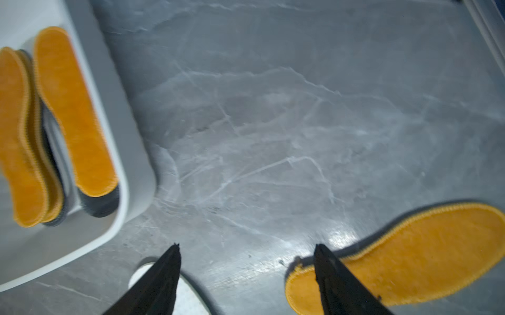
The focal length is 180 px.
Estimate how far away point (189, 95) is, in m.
0.241
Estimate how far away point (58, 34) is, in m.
0.246
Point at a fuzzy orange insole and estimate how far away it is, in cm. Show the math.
Location: (58, 77)
Endpoints: (41, 31), (99, 196)
Apparent size = √((99 − 41)² + (196 − 31)²) = 175 px
Physical size ≈ 23.5 cm
Depth = focal length × physical size ÷ apparent size = 180 × 23.5 ÷ 175 = 24.2 cm
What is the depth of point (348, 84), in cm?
21.1
